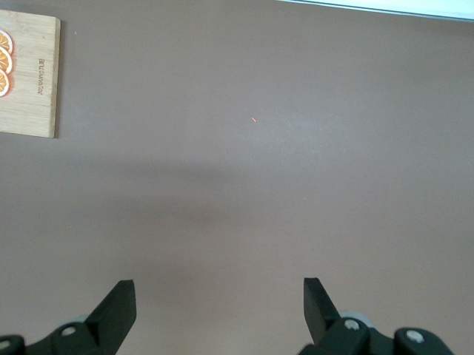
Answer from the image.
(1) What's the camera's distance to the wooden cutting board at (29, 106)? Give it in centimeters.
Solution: Roughly 57.6 cm.
